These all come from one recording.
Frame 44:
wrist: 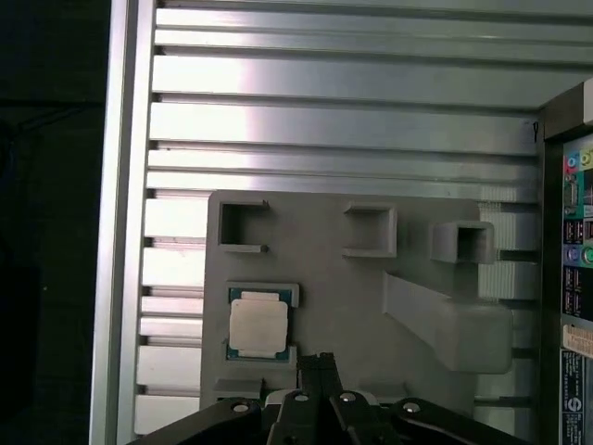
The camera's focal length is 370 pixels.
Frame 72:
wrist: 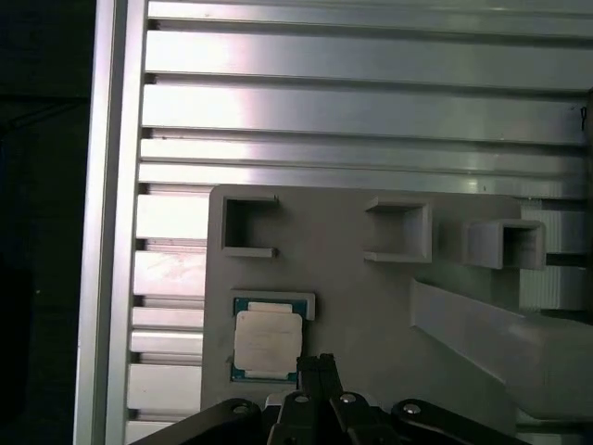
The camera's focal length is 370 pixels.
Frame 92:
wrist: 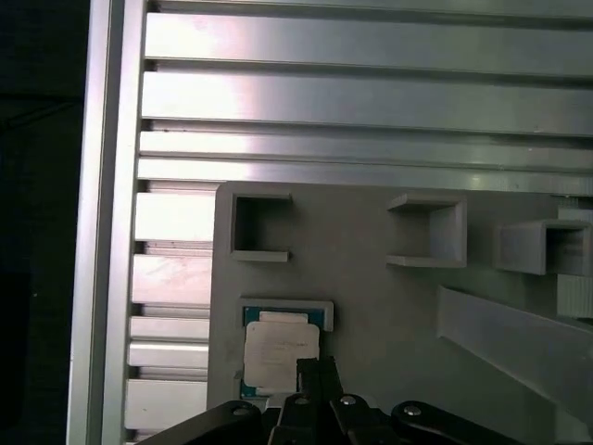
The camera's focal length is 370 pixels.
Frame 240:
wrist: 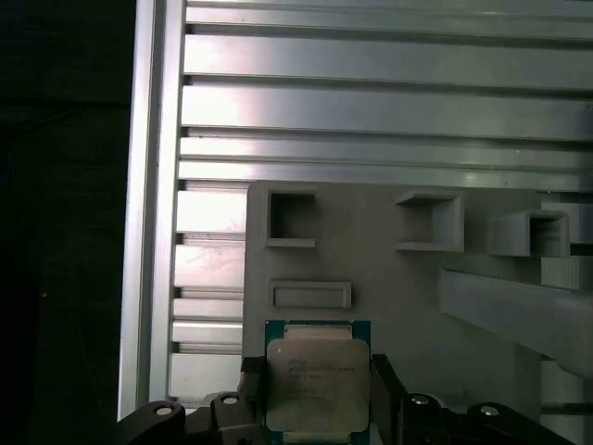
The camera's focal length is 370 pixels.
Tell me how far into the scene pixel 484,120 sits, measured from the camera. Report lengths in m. 0.280
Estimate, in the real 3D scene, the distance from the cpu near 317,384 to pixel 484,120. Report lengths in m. 0.238
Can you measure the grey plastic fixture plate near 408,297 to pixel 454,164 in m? 0.106
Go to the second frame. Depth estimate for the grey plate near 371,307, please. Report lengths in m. 0.253
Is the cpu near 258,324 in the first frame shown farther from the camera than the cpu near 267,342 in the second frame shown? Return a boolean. true
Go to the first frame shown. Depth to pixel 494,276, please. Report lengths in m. 0.299
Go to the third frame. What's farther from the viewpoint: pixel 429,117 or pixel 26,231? pixel 26,231
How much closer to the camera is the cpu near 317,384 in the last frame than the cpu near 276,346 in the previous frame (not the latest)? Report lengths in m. 0.064
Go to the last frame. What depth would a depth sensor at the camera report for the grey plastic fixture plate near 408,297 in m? 0.266
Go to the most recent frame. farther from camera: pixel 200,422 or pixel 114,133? pixel 114,133
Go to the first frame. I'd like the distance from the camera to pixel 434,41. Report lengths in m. 0.305
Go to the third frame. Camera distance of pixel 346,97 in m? 0.241
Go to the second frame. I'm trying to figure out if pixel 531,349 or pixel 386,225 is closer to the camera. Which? pixel 531,349
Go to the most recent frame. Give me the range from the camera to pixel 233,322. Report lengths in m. 0.272
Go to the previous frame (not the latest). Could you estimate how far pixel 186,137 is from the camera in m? 0.241
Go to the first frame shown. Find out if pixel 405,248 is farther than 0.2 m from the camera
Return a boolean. true
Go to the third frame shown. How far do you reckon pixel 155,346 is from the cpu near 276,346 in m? 0.082
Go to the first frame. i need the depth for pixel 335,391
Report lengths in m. 0.123
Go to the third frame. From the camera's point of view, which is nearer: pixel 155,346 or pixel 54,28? pixel 155,346
